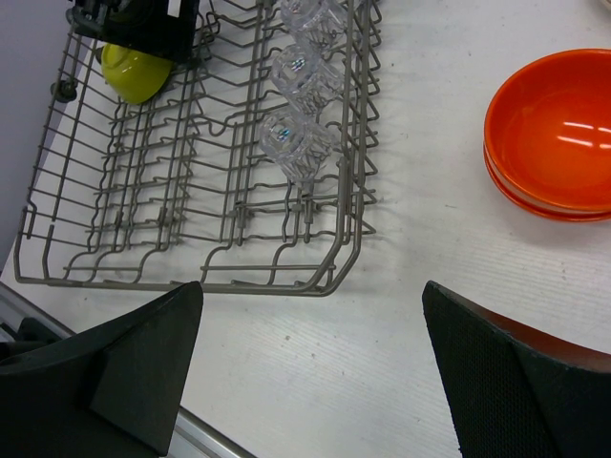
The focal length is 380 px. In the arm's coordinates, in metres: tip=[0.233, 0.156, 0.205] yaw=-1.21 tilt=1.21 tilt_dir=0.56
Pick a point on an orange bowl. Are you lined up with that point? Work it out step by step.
Orange bowl: pixel (548, 118)
Spot straight below the gripper: (419, 312)
Error right in the image ≈ 0.110 m
Error up in the image ≈ 0.125 m
Image right, in the arm's axes = (cos(yaw), sin(yaw)) = (cos(-1.21), sin(-1.21)) = (0.353, -0.936)
Image up, in the arm's axes = (-sin(yaw), cos(yaw)) = (0.936, 0.353)
Move = error right × image right + error up × image up = 0.110 × (0.353, -0.936) + 0.125 × (0.936, 0.353) = (0.156, -0.059) m
Goal = tip + move = (0.233, 0.156) + (0.156, -0.059) = (0.389, 0.097) m
Distance to move = √(0.156² + (-0.059)²) = 0.167 m
Lined up (within 0.02 m)? 0.167 ≥ 0.02, so no
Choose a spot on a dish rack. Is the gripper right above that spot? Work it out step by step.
Dish rack: pixel (158, 195)
Spot straight below the gripper: (419, 312)
Error right in the image ≈ -0.323 m
Error up in the image ≈ 0.163 m
Image right, in the arm's axes = (cos(yaw), sin(yaw)) = (cos(-1.21), sin(-1.21)) = (0.353, -0.936)
Image up, in the arm's axes = (-sin(yaw), cos(yaw)) = (0.936, 0.353)
Move = error right × image right + error up × image up = -0.323 × (0.353, -0.936) + 0.163 × (0.936, 0.353) = (0.039, 0.360) m
Goal = tip + move = (0.233, 0.156) + (0.039, 0.360) = (0.272, 0.516) m
Distance to move = √(0.039² + 0.360²) = 0.362 m
Lined up (within 0.02 m)? 0.362 ≥ 0.02, so no
